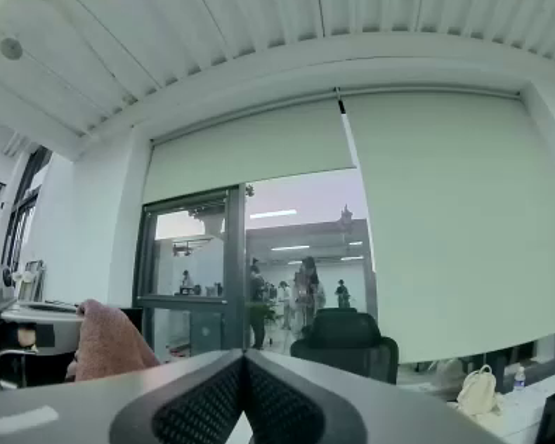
1. Say the depth of point (152, 75). Round it.
Point (152, 75) sits about 1.5 m away.
2. Is the separation between the chair at (347, 343) and the camera under 0.6 m?
no
3. Between point (380, 144) and point (373, 252), what's closest to the camera?
Point (373, 252) is closer to the camera.
4. Checking: how far is point (380, 235) from my camera right now? Round it.
1.2 m, roughly.
5. Need depth of point (190, 108) from the camera. Round it.
I'd say 1.6 m.
6. Work out how far point (132, 158) is from the camera's viewpoint. Round it.
It's 1.7 m away.
7. Camera distance of point (103, 170)? Round it.
Point (103, 170) sits about 1.7 m away.
